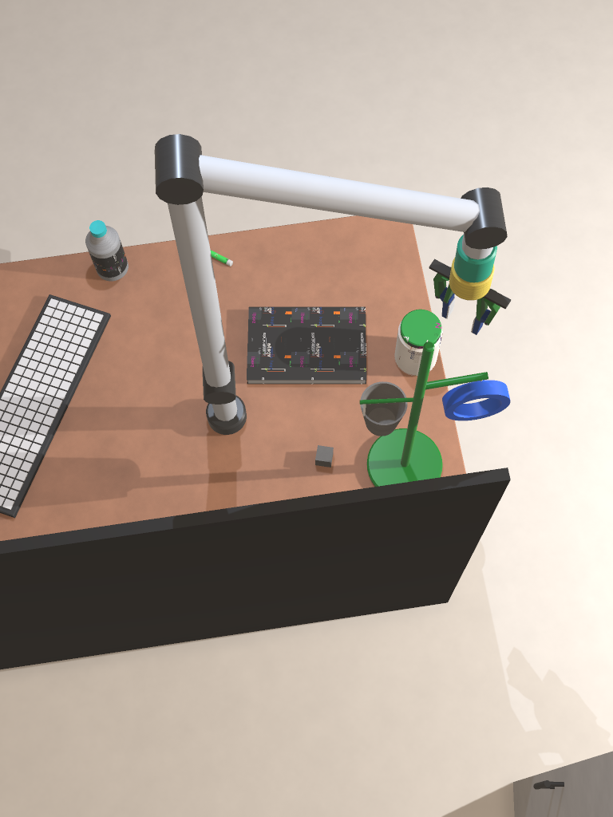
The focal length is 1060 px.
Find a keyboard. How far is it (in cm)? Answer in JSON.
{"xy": [42, 391], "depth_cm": 199.9}
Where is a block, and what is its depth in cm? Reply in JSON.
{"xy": [324, 455], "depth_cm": 192.8}
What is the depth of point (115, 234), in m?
2.016
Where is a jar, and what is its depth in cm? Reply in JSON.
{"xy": [414, 339], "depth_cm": 189.9}
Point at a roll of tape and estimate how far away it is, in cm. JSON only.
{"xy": [474, 392], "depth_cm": 160.9}
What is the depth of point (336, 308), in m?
2.050
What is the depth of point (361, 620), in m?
2.462
